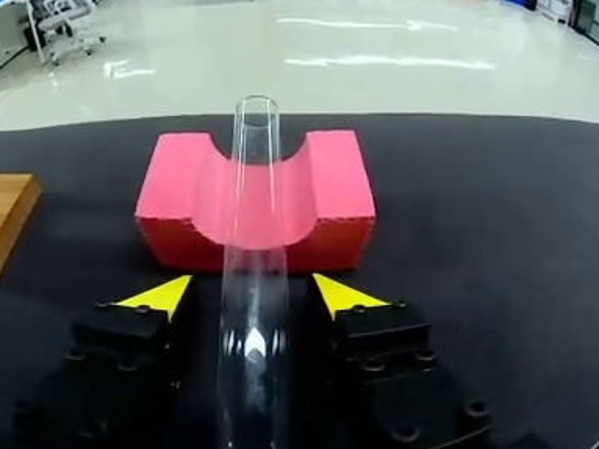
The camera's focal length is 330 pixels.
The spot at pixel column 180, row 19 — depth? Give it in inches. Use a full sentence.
The distance between the lens and the spot at pixel column 180, row 19 is 102.2 in.
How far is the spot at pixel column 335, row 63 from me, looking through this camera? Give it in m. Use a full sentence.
Seen from the camera, the spot at pixel column 335, row 63 lies at a depth of 1.985 m.
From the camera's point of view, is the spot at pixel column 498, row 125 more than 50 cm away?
no
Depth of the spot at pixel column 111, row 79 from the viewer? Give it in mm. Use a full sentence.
The spot at pixel column 111, row 79 appears at a camera distance of 1817 mm.
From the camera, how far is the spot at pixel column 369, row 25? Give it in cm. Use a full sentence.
Along the camera's viewing axis, the spot at pixel column 369, row 25 is 250.9 cm out.
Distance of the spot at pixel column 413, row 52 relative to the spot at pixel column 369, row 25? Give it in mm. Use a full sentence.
The estimated distance from the spot at pixel column 413, row 52 to the spot at pixel column 369, row 25 is 601 mm.
